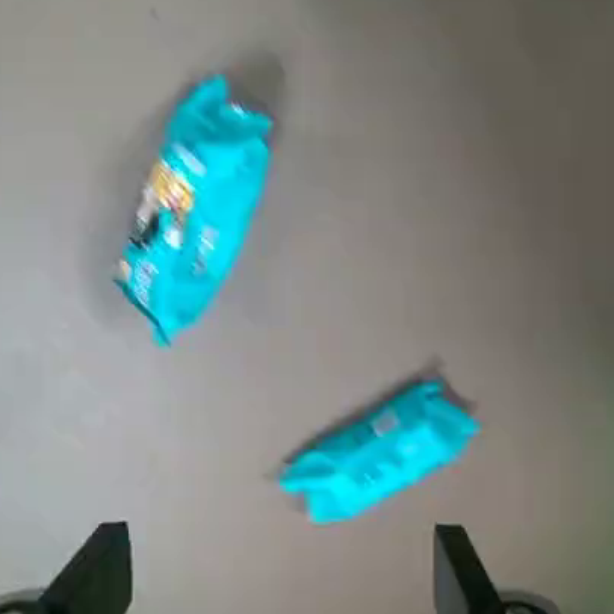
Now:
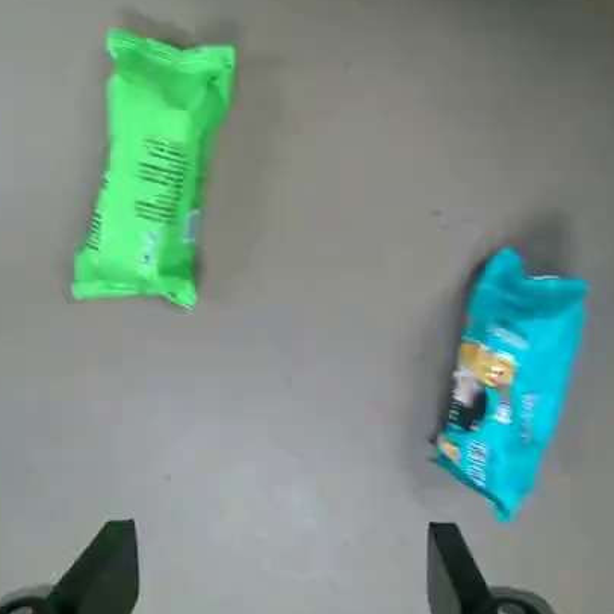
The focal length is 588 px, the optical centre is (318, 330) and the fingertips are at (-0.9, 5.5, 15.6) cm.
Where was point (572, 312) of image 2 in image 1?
[253, 146]
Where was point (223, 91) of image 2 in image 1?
out of view
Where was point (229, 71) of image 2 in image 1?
out of view
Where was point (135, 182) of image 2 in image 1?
out of view
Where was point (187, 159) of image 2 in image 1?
out of view
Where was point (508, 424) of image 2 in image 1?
[178, 249]
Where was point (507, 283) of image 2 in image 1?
[209, 110]
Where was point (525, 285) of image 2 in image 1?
[222, 114]
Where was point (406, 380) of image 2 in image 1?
[99, 192]
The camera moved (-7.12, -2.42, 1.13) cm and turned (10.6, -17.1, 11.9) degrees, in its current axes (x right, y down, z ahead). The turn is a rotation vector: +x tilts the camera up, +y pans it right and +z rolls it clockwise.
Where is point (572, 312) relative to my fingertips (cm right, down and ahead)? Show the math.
In image 1: (253, 146)
Lens distortion: small
With the camera's turn undone = (253, 146) rotated by (-10.6, 17.1, -11.9) degrees = (404, 258)
Parallax in x = 404 - 572 = -168 px
Pixels from centre = 404 - 318 = 86 px
Depth = (focal length * move right - pixels from centre * move ahead) / parallax = (588 * (-7.12) - 86 * 1.13) / (-168) = (-4186.56 - 97.18) / (-168) = -4283.74 / (-168) = 25.5 cm
Right of the camera = (x - centre x) * depth / focal length = (572 - 318) * 25.5 / 588 = 11.0 cm
Down from the camera = (y - centre y) * depth / focal length = (312 - 330) * 25.5 / 588 = -0.8 cm
Offset = (right, down, depth) - fingertips = (11.0, -0.8, 25.5) - (-0.9, 5.5, 15.6) = (11.9, -6.3, 9.9) cm
If I closed now, would that point be between the fingertips? no
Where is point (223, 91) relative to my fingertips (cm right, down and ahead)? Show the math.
In image 1: out of view, so can't triangulate
Estimated depth ~ 26.4 cm
Right of the camera = (x - centre x) * depth / focal length = (223 - 318) * 26.4 / 588 = -4.3 cm
Down from the camera = (y - centre y) * depth / focal length = (91 - 330) * 26.4 / 588 = -10.7 cm
Offset = (right, down, depth) - fingertips = (-4.3, -10.7, 26.4) - (-0.9, 5.5, 15.6) = (-3.4, -16.2, 10.8) cm
If I closed now, would that point be between the fingertips? no
